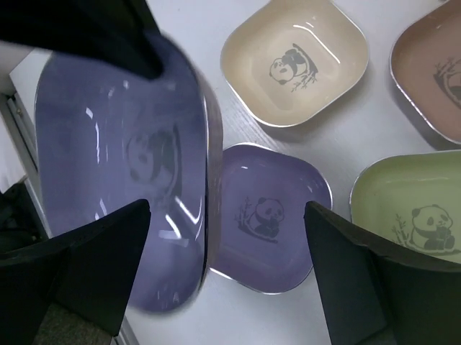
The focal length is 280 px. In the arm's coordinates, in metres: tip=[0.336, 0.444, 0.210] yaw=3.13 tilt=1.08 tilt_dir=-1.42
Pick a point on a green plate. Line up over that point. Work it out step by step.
Green plate: at (410, 216)
Where the gripper would land: (225, 206)
Gap right in the picture ≈ 0.135 m
Gap up in the picture ≈ -0.001 m
Picture right, in the arm's axes = (cos(yaw), sin(yaw)) = (cos(3.13), sin(3.13)) = (-1.000, 0.012)
Picture up, in the arm's axes = (-sin(yaw), cos(yaw)) = (-0.012, -1.000)
Move = gap right × picture right + gap up × picture up = 0.135 × (-1.000, 0.012) + (-0.001) × (-0.012, -1.000) = (-0.135, 0.003) m
Target = tip + move = (0.336, 0.444) + (-0.135, 0.003) = (0.201, 0.447) m
Length of the move = √((-0.135)² + 0.003²) = 0.135 m
Lined up before the move (within 0.02 m)? 0.135 ≥ 0.02, so no
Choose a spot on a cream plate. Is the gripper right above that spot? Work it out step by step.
Cream plate: at (295, 60)
Where the gripper would land: (225, 206)
Gap right in the picture ≈ 0.027 m
Gap up in the picture ≈ 0.186 m
Picture right, in the arm's axes = (cos(yaw), sin(yaw)) = (cos(3.13), sin(3.13)) = (-1.000, 0.012)
Picture up, in the arm's axes = (-sin(yaw), cos(yaw)) = (-0.012, -1.000)
Move = gap right × picture right + gap up × picture up = 0.027 × (-1.000, 0.012) + 0.186 × (-0.012, -1.000) = (-0.029, -0.186) m
Target = tip + move = (0.336, 0.444) + (-0.029, -0.186) = (0.307, 0.258) m
Length of the move = √((-0.029)² + (-0.186)²) = 0.188 m
Lined up (within 0.02 m)? 0.188 ≥ 0.02, so no
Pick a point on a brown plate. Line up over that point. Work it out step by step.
Brown plate: at (432, 80)
Where the gripper would land: (225, 206)
Gap right in the picture ≈ 0.168 m
Gap up in the picture ≈ 0.142 m
Picture right, in the arm's axes = (cos(yaw), sin(yaw)) = (cos(3.13), sin(3.13)) = (-1.000, 0.012)
Picture up, in the arm's axes = (-sin(yaw), cos(yaw)) = (-0.012, -1.000)
Move = gap right × picture right + gap up × picture up = 0.168 × (-1.000, 0.012) + 0.142 × (-0.012, -1.000) = (-0.170, -0.140) m
Target = tip + move = (0.336, 0.444) + (-0.170, -0.140) = (0.166, 0.304) m
Length of the move = √((-0.170)² + (-0.140)²) = 0.220 m
Lined up before the move (within 0.02 m)? 0.220 ≥ 0.02, so no
